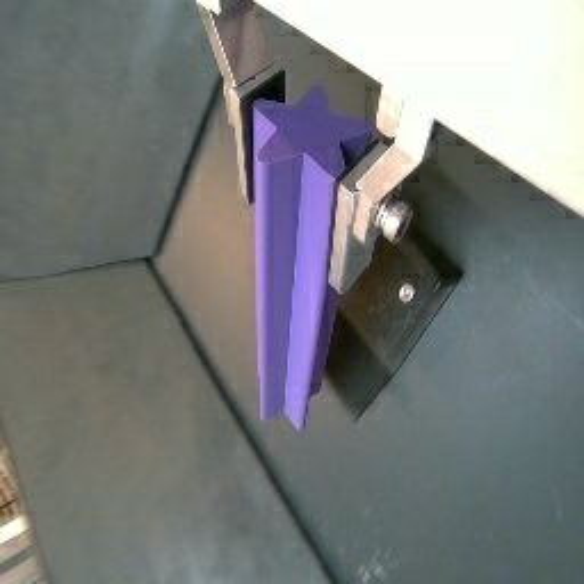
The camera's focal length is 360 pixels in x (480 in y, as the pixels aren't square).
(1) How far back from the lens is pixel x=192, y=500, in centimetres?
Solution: about 34.5 centimetres
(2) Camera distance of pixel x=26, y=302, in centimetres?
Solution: about 43.8 centimetres
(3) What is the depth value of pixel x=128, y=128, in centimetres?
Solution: about 38.0 centimetres
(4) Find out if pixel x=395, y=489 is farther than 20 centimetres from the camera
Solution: yep
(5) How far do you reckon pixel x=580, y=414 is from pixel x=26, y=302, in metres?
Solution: about 0.552 metres
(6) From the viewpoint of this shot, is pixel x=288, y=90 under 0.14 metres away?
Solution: nope
